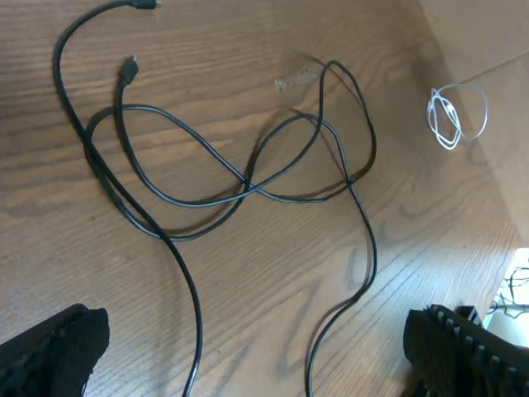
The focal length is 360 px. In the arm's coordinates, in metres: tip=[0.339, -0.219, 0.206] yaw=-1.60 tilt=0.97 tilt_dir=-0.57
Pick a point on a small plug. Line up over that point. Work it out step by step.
Small plug: at (130, 67)
Spot straight below the gripper: (79, 320)
Gap right in the image ≈ 0.007 m
Gap up in the image ≈ 0.215 m
Image right, in the arm's axes = (cos(yaw), sin(yaw)) = (cos(-1.60), sin(-1.60)) = (-0.029, -1.000)
Image up, in the arm's axes = (-sin(yaw), cos(yaw)) = (1.000, -0.029)
Move = gap right * image right + gap up * image up = 0.007 * (-0.029, -1.000) + 0.215 * (1.000, -0.029) = (0.215, -0.013) m
New position = tip + move = (0.339, -0.219) + (0.215, -0.013) = (0.554, -0.232) m
Distance to move = sqrt(0.215^2 + (-0.013)^2) = 0.215 m
Already lined up (within 0.02 m)? 0.215 >= 0.02, so no
